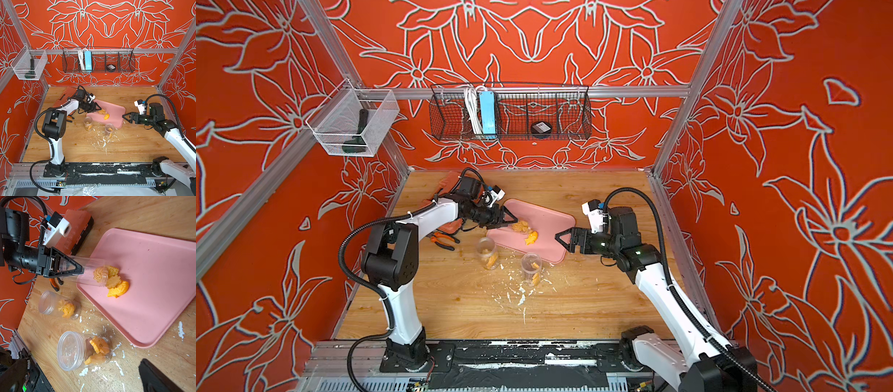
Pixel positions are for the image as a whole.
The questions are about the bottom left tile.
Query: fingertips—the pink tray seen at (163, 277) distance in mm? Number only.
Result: 253
